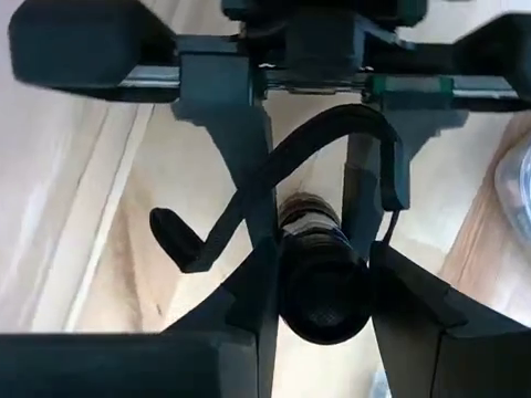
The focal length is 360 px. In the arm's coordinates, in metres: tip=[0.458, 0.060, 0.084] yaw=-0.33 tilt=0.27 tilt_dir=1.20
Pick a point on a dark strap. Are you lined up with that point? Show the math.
Dark strap: at (342, 121)
Spot straight below the gripper: (333, 261)
Offset right in the picture ≈ 0.002 m
Offset up in the picture ≈ 0.042 m
Picture right, in the arm's axes = (cos(yaw), sin(yaw)) = (cos(-0.33), sin(-0.33)) = (0.946, -0.324)
Picture up, in the arm's axes = (-sin(yaw), cos(yaw)) = (0.324, 0.946)
Move = offset right × picture right + offset up × picture up = 0.002 × (0.946, -0.324) + 0.042 × (0.324, 0.946) = (0.016, 0.039) m
New position = tip + move = (0.458, 0.060) + (0.016, 0.039) = (0.474, 0.099) m
Distance to move = √(0.016² + 0.039²) = 0.042 m
Lined up (within 0.02 m)? 0.042 ≥ 0.02, so no
